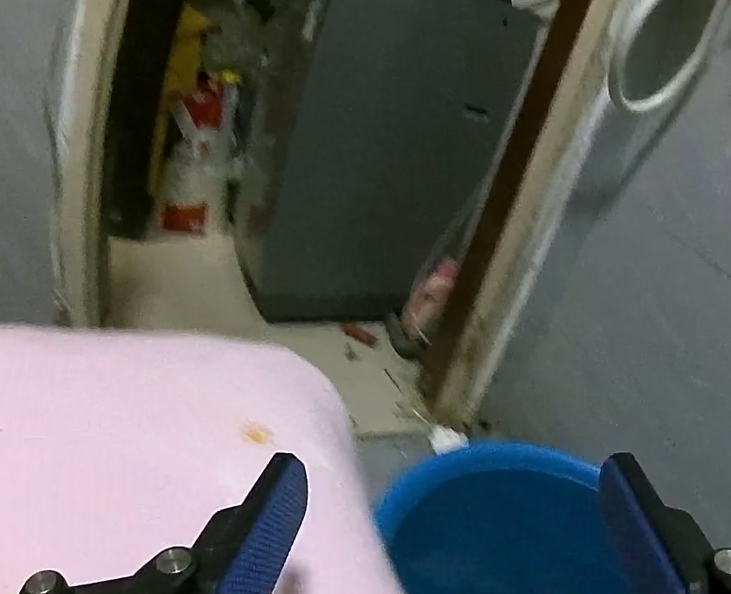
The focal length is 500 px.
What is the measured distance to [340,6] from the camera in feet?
2.76

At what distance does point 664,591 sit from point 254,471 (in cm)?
17.1

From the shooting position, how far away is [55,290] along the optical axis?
60.9 centimetres

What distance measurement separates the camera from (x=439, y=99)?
40.00 inches

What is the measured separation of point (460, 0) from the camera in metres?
0.90

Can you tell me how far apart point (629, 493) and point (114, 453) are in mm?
198

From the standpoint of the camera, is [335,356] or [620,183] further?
[335,356]

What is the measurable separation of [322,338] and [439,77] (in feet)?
2.18

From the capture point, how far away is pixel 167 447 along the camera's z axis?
200mm

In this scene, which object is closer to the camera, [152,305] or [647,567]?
[647,567]

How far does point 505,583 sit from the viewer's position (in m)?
0.42

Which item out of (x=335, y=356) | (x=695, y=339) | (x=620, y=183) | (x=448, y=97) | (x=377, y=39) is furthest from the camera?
(x=335, y=356)

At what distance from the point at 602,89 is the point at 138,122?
1192 millimetres

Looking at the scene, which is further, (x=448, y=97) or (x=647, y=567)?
(x=448, y=97)

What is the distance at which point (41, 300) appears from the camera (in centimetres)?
60.3

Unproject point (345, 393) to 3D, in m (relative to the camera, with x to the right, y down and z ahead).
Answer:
(-0.045, 0.207, 1.050)

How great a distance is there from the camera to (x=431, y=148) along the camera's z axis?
107.5 centimetres

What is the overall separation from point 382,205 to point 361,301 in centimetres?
26.1

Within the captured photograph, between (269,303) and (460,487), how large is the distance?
0.88 m

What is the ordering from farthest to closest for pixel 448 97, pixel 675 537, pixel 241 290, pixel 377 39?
pixel 241 290 → pixel 448 97 → pixel 377 39 → pixel 675 537

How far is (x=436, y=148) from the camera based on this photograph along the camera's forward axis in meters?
1.08

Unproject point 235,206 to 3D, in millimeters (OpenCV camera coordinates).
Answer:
(-417, -287, 1518)

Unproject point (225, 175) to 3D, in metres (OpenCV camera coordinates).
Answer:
(-0.453, -0.388, 1.507)
